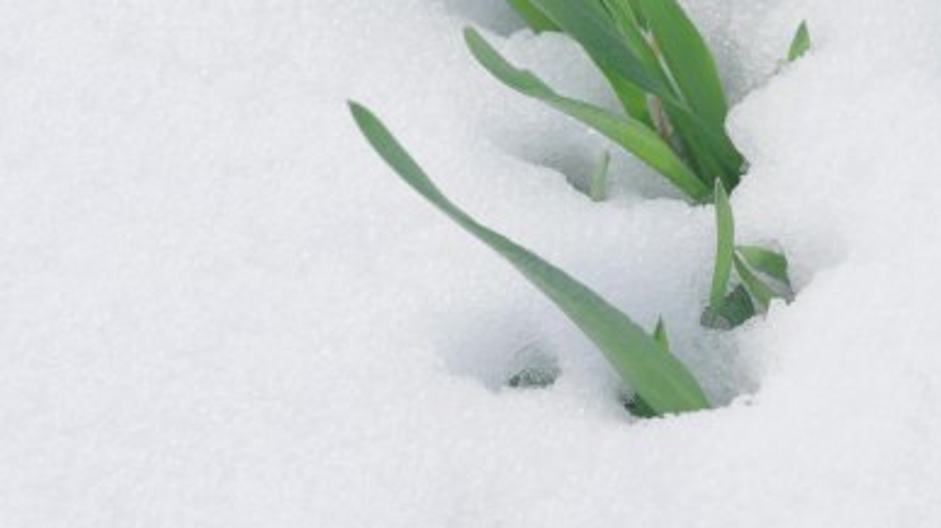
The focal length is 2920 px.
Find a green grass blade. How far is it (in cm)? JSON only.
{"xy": [558, 290], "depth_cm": 54.7}
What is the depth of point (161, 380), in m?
0.58
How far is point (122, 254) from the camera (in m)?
0.61
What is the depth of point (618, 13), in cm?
62.2
